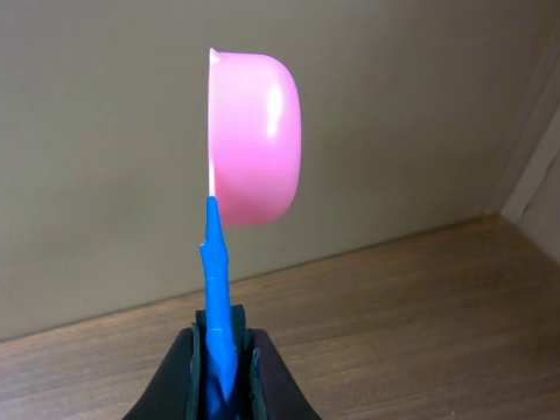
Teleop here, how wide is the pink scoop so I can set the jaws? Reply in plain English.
0.034m or so.
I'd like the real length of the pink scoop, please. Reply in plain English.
That's around 0.066m.
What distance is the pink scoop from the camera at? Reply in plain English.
The depth is 0.135m.
